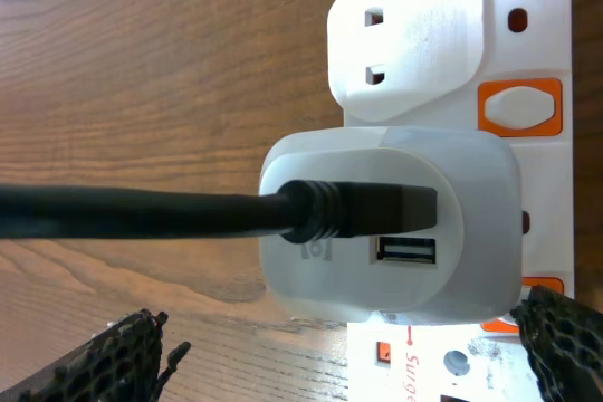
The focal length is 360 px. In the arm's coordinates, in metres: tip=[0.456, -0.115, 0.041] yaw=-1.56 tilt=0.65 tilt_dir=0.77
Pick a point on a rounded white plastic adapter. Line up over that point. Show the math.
Rounded white plastic adapter: at (334, 284)
Going straight down, the gripper lands at: (326, 332)
Offset right in the picture: about 0.005 m
Offset up in the picture: about 0.015 m
Picture right, in the arm's axes = (cos(yaw), sin(yaw)) = (cos(-1.56), sin(-1.56)) = (0.011, -1.000)
Picture up, in the arm's axes = (-sin(yaw), cos(yaw)) = (1.000, 0.011)
Move = offset right * picture right + offset up * picture up = 0.005 * (0.011, -1.000) + 0.015 * (1.000, 0.011) = (0.015, -0.005) m
Target = tip + move = (0.456, -0.115) + (0.015, -0.005) = (0.471, -0.120) m
Length of the move = sqrt(0.015^2 + (-0.005)^2) = 0.016 m
Already lined up (within 0.02 m)? 0.016 < 0.02, so yes
